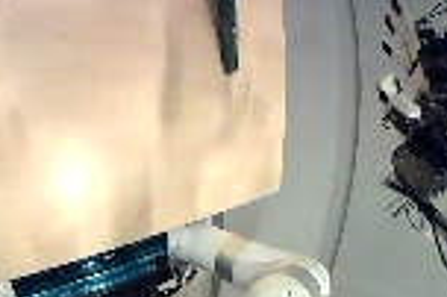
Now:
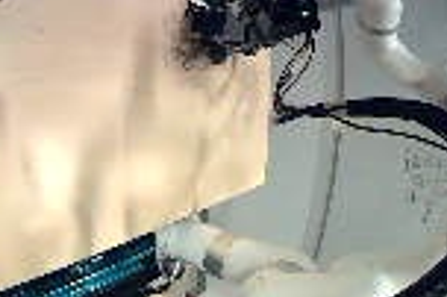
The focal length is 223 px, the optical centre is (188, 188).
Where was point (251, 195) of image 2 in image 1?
[267, 199]
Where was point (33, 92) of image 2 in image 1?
[57, 93]
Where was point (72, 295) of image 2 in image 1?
[82, 291]
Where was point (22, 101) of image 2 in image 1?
[45, 101]
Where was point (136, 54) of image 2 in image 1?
[156, 60]
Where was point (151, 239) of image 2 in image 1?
[163, 240]
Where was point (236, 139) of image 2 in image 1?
[254, 144]
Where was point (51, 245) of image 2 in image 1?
[66, 240]
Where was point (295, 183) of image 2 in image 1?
[313, 194]
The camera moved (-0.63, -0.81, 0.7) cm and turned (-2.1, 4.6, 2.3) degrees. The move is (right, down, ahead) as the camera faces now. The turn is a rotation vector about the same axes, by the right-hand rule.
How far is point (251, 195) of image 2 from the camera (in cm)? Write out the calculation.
Same point in image 1: (267, 199)
Lens distortion: small
Without the rotation = (267, 199) rotated by (2.1, -4.6, -2.3) degrees = (248, 188)
Disparity in y = 188 - 195 = -7 px, too small to triangulate
Estimated depth ≈ 131.0 cm
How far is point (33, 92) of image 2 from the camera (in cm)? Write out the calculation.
Same point in image 1: (57, 93)
Lens distortion: too large to triangulate
Estimated depth ≈ 22.1 cm
